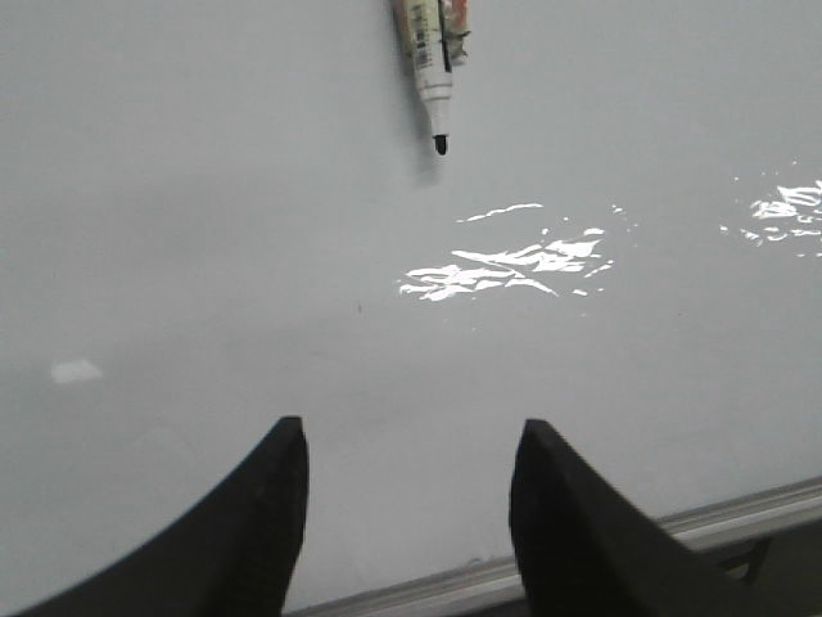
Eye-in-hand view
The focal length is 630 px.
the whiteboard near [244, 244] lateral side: left
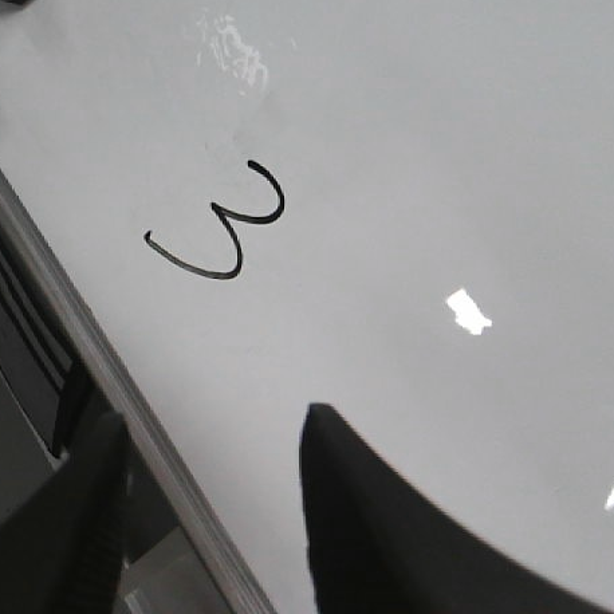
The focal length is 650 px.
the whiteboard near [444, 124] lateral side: right
